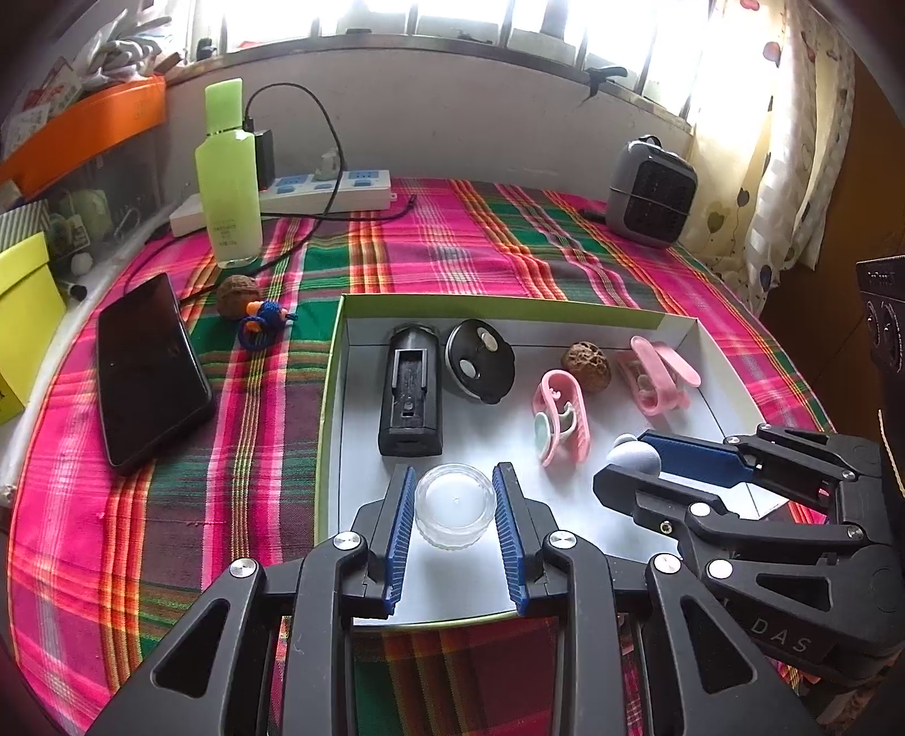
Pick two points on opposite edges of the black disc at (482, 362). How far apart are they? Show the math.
Real size: about 4.1 cm
Opposite edges: (452, 329), (508, 392)
Size in pixels = sqrt((508 - 452)^2 + (392 - 329)^2) = 84 px
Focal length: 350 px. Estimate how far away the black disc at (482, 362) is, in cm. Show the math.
Depth = focal length * real size / size in pixels = 350 * 4.1 / 84 = 17.1 cm
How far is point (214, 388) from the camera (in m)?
0.16
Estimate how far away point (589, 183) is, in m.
0.53
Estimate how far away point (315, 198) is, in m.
0.29
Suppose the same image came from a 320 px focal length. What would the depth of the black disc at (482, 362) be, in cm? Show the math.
Depth = focal length * real size / size in pixels = 320 * 4.1 / 84 = 15.6 cm
